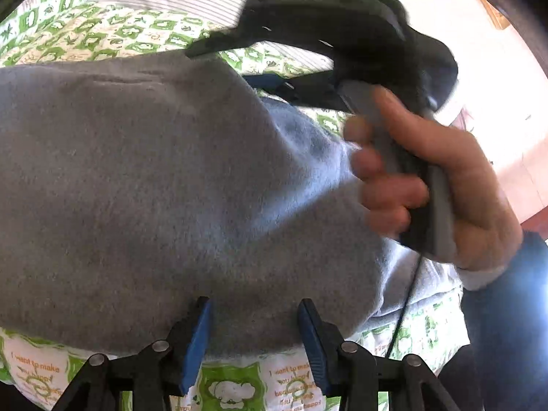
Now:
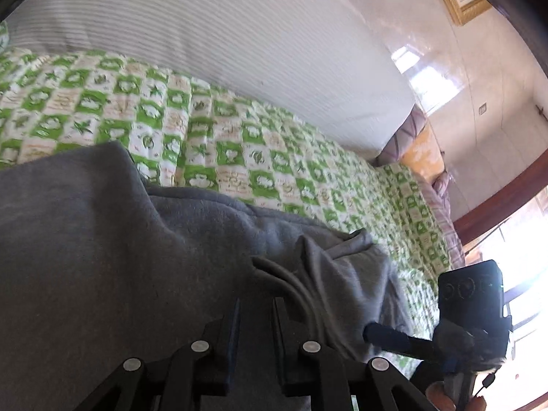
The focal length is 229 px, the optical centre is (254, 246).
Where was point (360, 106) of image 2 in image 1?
hidden
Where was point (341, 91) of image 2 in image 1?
hidden
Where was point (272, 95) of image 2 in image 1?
hidden
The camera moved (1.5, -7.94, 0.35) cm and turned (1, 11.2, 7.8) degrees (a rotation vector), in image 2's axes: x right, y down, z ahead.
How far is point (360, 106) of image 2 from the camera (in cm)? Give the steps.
In image 1: hidden, so can't triangulate
Estimated depth ≈ 47.5 cm
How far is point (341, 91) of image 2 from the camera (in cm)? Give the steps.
In image 1: hidden, so can't triangulate
Estimated depth ≈ 42.4 cm
